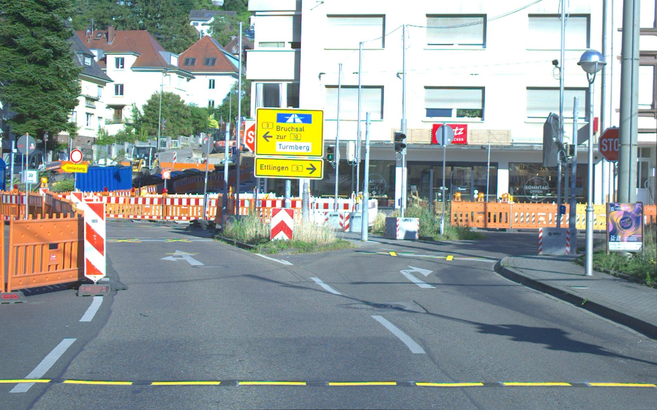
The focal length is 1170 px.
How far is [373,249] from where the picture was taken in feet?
92.8

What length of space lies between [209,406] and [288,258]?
54.3ft

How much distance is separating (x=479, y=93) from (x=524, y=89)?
1846mm

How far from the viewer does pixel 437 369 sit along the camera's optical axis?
1007cm

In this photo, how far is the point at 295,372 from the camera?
379 inches

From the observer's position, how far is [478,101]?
48.7 metres

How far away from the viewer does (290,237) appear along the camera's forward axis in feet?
87.9

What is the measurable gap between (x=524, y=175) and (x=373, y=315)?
39622 mm

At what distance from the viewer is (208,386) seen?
29.3ft

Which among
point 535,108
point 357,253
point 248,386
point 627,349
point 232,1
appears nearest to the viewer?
point 248,386

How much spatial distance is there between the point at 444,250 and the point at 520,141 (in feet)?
64.9

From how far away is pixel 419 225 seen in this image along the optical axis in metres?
32.7

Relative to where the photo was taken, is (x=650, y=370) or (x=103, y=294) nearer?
(x=650, y=370)

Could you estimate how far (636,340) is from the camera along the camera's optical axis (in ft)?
39.9

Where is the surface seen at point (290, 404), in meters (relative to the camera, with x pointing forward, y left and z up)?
(8.34, 0.25, -1.44)

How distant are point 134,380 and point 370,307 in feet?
20.2

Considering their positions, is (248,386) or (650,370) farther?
(650,370)

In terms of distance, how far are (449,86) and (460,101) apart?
0.78m

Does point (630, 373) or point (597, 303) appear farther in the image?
point (597, 303)

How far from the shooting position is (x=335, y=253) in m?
26.8

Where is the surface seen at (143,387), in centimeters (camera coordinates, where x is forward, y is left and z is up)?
(892, 139, -142)

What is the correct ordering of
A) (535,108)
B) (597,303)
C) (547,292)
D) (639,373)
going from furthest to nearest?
(535,108) > (547,292) > (597,303) > (639,373)

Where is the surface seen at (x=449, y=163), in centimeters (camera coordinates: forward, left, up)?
(4882, -512, 153)
